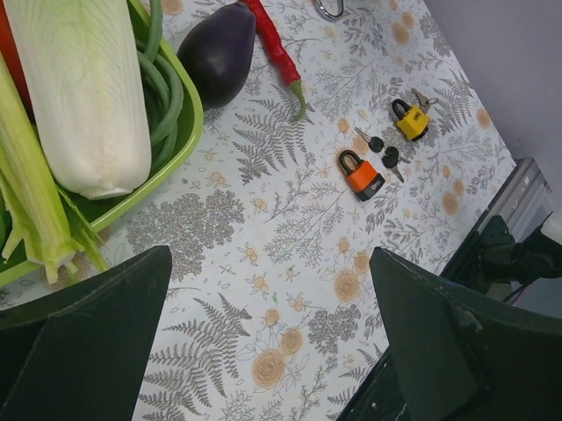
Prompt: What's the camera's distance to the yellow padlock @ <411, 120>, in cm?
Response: about 52.7 cm

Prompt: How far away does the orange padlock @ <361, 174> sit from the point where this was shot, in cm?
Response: about 47.2 cm

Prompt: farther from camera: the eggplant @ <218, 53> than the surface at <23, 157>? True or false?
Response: true

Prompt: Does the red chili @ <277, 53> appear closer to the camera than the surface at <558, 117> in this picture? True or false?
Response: true

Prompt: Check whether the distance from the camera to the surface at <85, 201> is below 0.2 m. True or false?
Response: false

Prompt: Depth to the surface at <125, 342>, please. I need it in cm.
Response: about 10.5 cm

